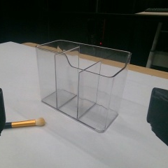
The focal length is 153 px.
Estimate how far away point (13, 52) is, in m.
0.554
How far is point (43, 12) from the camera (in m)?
1.496
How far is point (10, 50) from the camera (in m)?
0.578
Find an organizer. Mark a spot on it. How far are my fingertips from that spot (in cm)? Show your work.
Where the fingertips would meet: pixel (74, 92), depth ≈ 11.2 cm
Organizer: pixel (82, 84), depth ≈ 19.7 cm
Forward = object depth - fingertip depth = 19.7 - 11.2 = 8.5 cm
Right of the fingertips ≈ 1.7 cm
Down from the fingertips ≈ -0.6 cm
Straight-line distance = √(forward² + right² + down²) = √(8.5² + 1.7² + (-0.6)²) = 8.7 cm
